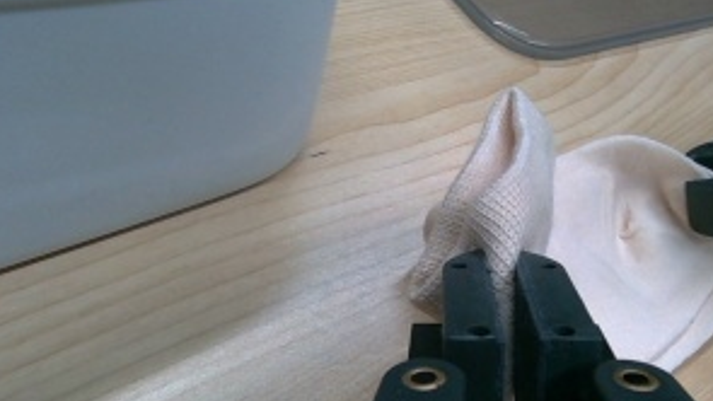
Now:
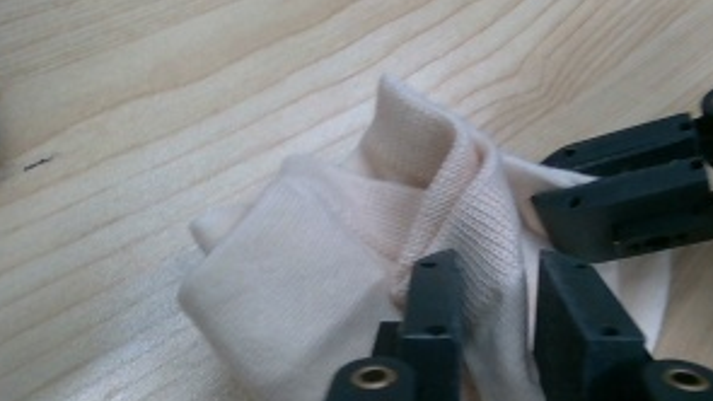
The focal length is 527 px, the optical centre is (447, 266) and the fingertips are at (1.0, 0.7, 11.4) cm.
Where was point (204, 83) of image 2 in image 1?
[413, 122]
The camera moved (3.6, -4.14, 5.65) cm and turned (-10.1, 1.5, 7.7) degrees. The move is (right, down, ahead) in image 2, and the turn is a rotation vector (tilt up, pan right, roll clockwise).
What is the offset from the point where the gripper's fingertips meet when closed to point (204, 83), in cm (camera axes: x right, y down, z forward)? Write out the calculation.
In image 1: (413, 122)
Lens distortion: small
With the camera's turn undone = (413, 122) rotated by (10.1, -1.5, -7.7) degrees = (370, 23)
Disparity in x = 370 - 204 = 166 px
Pixels from centre = 370 - 447 = -77 px
Depth = (focal length * move right - pixels from centre * move ahead) / disparity = (527 * 3.6 - (-77) * 5.65) / 166 = (1897.2 - (-435.05)) / 166 = 2332.25 / 166 = 14.0 cm
Right of the camera = (x - centre x) * depth / focal length = (204 - 447) * 14.0 / 527 = -6.5 cm
Down from the camera = (y - centre y) * depth / focal length = (83 - 266) * 14.0 / 527 = -4.9 cm
Offset = (right, down, depth) - fingertips = (-6.5, -4.9, 14.0) - (1.0, 0.7, 11.4) = (-7.5, -5.6, 2.6) cm
Between the fingers? no
